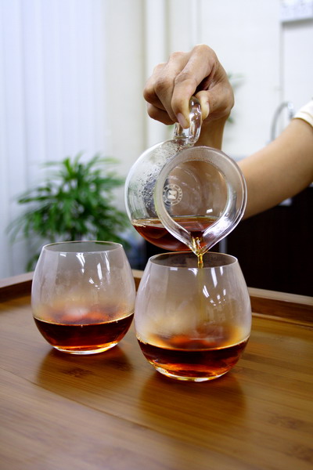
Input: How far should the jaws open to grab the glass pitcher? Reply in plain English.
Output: Around 11.4 cm, I'd say.
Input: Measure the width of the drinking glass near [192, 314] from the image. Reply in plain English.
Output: 9.2 cm, roughly.
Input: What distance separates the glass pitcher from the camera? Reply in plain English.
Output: That's 79.0 cm.
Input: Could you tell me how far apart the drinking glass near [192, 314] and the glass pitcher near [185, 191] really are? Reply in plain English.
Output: Estimated: 17.5 cm.
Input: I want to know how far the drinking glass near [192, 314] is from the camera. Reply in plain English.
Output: Approximately 64.9 cm.
